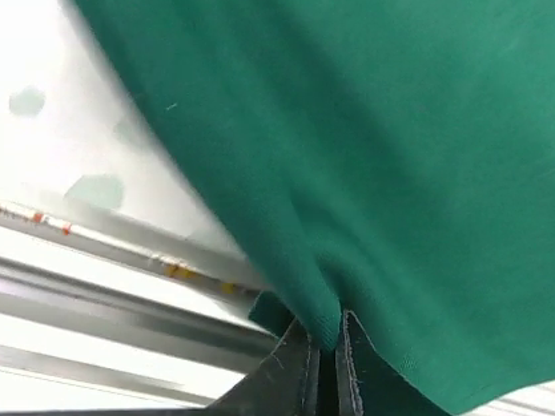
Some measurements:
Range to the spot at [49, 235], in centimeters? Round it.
14

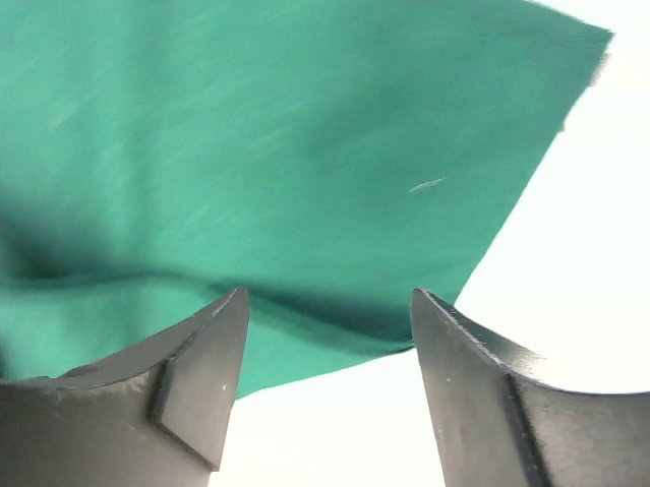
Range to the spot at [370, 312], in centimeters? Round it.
23

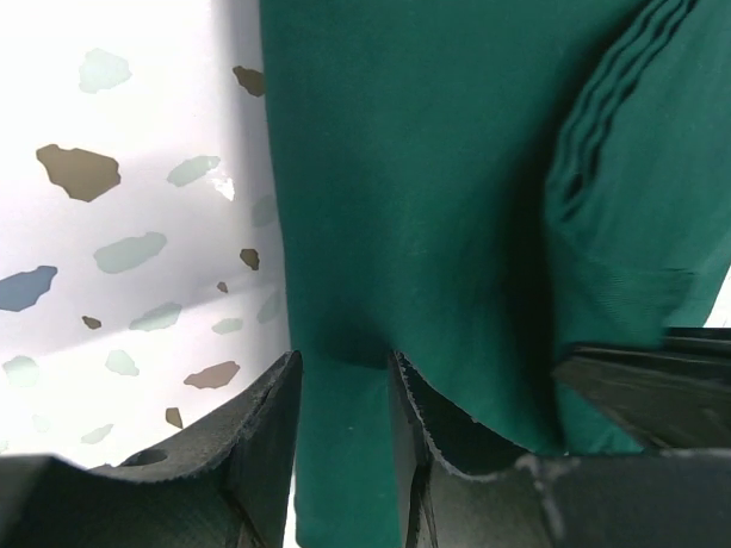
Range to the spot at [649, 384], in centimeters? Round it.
12

